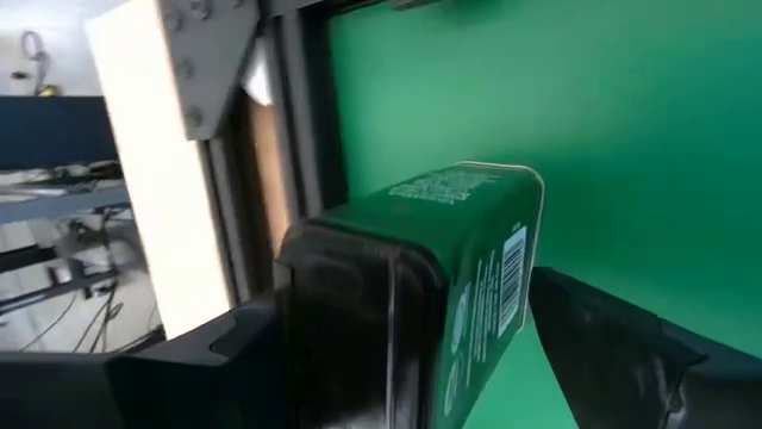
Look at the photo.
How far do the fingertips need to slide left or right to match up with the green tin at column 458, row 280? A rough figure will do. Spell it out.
Right: three millimetres
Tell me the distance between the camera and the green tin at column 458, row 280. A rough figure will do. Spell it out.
Sixty-seven millimetres
